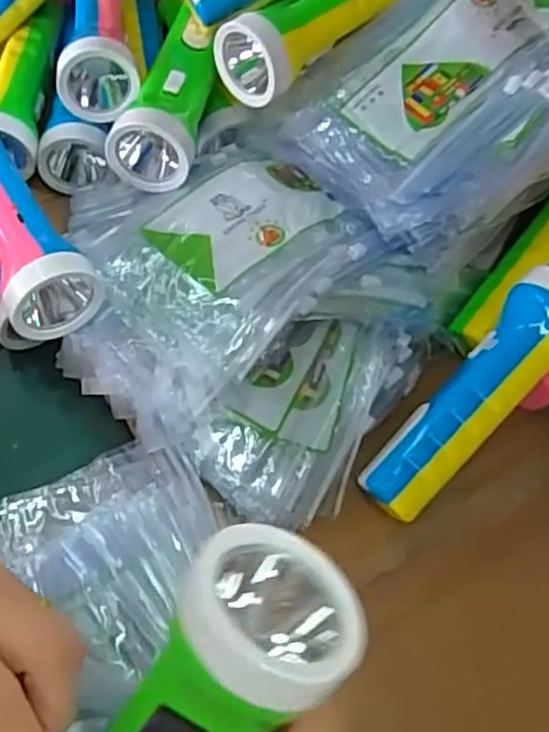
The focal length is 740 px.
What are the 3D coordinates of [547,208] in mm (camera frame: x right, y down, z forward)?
(174, -103, 489)

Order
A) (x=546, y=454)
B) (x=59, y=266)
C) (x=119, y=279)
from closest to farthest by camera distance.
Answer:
(x=59, y=266)
(x=119, y=279)
(x=546, y=454)

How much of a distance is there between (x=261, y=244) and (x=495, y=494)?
0.683ft

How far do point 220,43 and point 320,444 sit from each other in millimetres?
249

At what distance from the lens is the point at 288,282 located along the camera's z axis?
411 millimetres

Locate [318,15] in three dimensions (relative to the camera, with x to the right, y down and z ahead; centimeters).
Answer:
(2.7, -22.5, 46.8)

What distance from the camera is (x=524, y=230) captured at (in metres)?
0.49

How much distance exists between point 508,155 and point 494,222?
1.53 inches

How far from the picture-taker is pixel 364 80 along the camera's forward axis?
0.46 meters

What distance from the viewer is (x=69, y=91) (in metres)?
0.47

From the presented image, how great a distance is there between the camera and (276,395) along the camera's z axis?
0.43 metres

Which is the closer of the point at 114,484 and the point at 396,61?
the point at 114,484

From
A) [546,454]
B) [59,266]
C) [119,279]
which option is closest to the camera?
[59,266]

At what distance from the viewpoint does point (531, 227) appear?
19.31 inches

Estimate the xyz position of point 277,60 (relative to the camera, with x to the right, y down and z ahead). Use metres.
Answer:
(0.001, -0.193, 0.457)

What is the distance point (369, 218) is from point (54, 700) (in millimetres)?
315

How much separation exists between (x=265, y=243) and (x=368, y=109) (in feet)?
0.36

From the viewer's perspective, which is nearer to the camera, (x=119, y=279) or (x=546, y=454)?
(x=119, y=279)

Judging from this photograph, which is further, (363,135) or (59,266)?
(363,135)

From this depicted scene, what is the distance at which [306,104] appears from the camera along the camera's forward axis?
470mm

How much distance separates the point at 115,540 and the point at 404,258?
23.4 cm

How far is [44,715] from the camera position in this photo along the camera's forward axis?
24.8 centimetres

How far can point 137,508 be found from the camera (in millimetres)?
399
